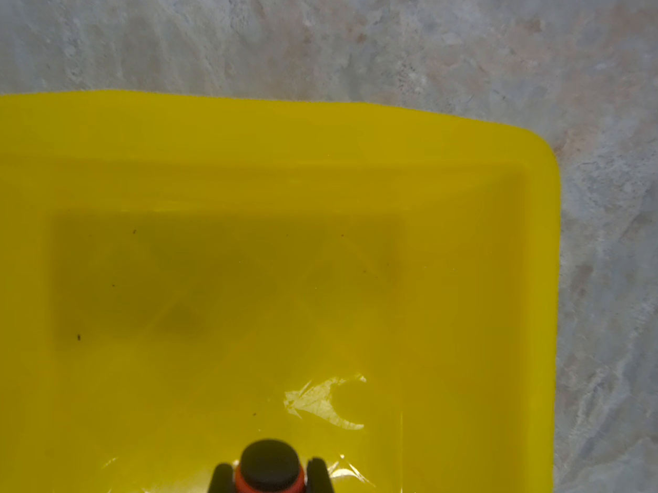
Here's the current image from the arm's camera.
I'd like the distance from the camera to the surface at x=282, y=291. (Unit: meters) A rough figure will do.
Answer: Close to 0.16 meters.
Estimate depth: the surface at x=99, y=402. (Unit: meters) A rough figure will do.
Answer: Its depth is about 0.13 meters.
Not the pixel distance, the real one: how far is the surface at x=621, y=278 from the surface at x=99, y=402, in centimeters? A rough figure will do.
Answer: That's roughly 27 centimeters.
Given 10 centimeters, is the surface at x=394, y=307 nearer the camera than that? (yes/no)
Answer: No
